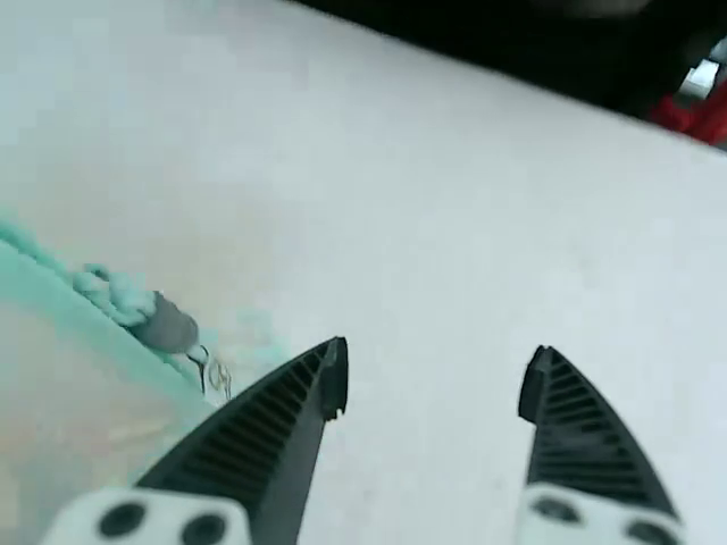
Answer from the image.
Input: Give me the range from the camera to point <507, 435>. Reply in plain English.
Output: It's roughly 282 millimeters from the lens.
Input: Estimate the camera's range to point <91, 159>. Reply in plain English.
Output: It's roughly 312 millimeters from the lens.
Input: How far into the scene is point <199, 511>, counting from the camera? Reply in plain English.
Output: I'd estimate 73 millimeters.
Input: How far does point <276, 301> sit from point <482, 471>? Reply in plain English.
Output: I'd say 146 millimeters.
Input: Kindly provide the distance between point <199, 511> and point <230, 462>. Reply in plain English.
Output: approx 15 millimeters
